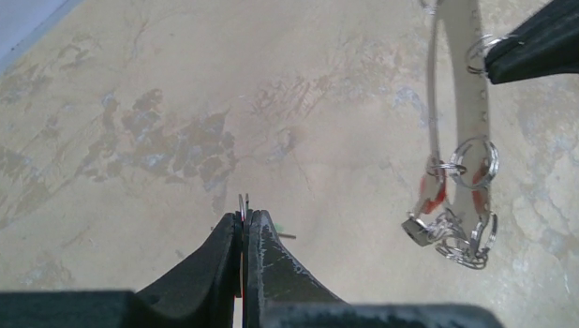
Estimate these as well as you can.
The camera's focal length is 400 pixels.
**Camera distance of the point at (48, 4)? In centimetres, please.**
It's roughly 51.1 centimetres from the lens.

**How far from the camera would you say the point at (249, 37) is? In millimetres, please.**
The camera is 489 millimetres from the point at (249, 37).

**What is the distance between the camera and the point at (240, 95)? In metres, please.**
Maybe 0.460 metres.

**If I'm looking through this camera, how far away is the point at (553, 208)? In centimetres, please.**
Somewhere near 41.0 centimetres.

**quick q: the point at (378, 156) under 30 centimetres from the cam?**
no

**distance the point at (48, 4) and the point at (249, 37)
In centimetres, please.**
About 28.0 centimetres apart.

